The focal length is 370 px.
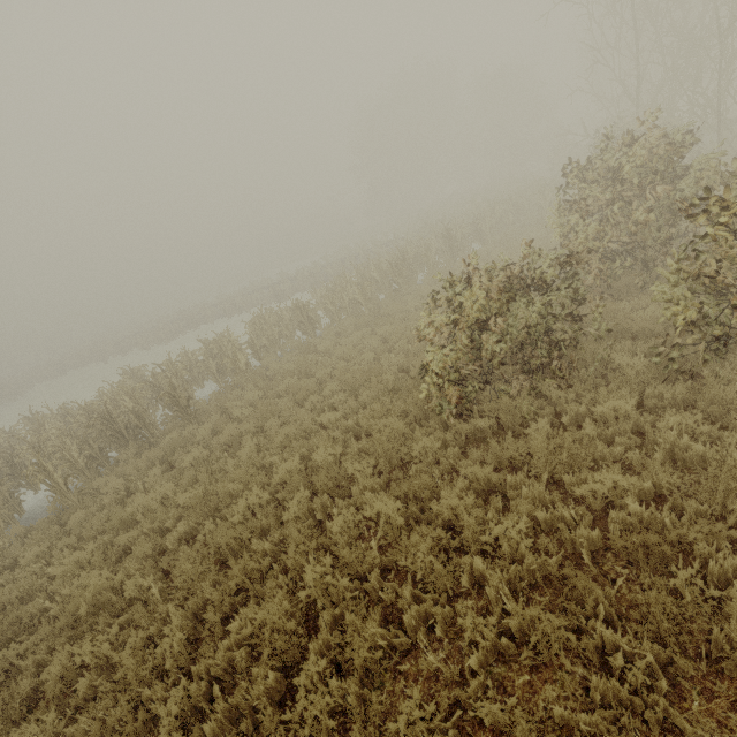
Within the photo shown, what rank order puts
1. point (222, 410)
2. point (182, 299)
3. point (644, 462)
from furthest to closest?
point (182, 299) → point (222, 410) → point (644, 462)

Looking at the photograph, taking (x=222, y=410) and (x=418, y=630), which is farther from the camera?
(x=222, y=410)

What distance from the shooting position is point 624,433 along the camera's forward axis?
520 cm

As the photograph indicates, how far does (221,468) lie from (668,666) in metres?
8.01

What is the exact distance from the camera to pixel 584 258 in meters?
6.17

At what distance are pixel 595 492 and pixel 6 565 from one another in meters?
11.6

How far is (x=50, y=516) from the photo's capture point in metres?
8.97

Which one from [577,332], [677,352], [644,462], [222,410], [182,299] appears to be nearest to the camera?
[644,462]

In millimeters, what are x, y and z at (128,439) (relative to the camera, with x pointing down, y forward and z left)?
(2170, 11289, 7356)

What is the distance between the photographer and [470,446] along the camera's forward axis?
248 inches

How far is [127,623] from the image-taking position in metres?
5.43

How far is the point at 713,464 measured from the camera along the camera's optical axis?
3.69 m

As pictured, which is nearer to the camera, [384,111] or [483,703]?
[483,703]

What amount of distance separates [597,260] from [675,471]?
5744mm

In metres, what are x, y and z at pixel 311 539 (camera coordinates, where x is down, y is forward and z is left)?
(2.49, 5.36, 0.83)

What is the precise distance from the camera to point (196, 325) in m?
32.7

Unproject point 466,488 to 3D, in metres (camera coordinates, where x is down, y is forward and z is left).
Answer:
(1.72, 5.26, -1.41)

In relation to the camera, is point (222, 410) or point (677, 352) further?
point (222, 410)

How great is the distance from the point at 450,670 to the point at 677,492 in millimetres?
3284

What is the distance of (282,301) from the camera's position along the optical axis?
28750 mm

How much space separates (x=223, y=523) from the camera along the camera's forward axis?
20.8ft
